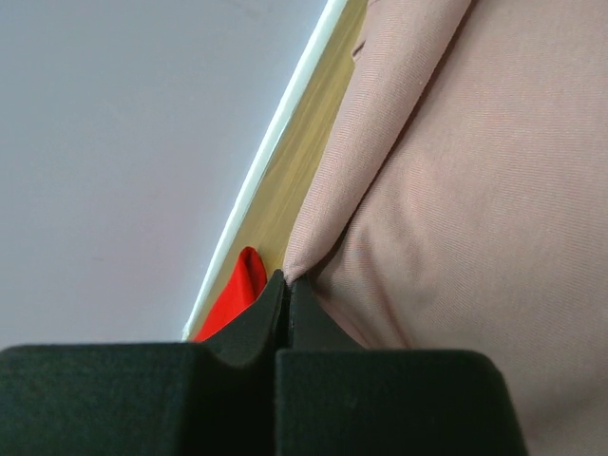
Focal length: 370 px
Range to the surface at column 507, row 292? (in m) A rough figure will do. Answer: Approx. 0.13m.
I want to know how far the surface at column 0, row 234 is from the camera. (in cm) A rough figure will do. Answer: Approx. 35cm.
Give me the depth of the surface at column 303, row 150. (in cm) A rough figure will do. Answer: Approx. 32cm.
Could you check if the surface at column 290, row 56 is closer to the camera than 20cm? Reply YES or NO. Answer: NO.
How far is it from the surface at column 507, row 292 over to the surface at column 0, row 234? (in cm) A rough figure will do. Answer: Approx. 43cm.
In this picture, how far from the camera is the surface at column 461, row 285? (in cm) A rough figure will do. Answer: Approx. 14cm.
